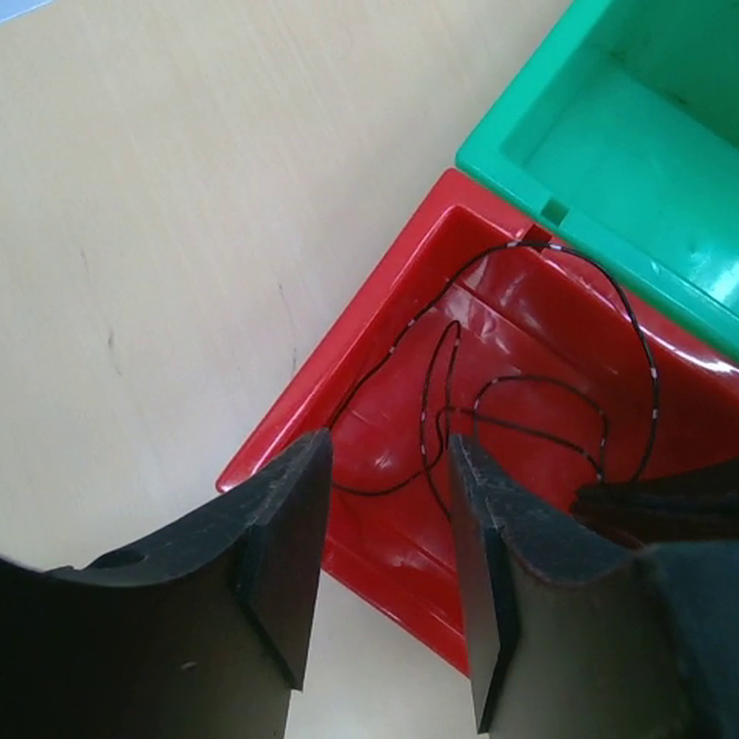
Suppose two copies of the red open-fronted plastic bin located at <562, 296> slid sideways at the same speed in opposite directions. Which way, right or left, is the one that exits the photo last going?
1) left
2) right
1
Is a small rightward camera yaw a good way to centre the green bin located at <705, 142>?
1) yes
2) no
1
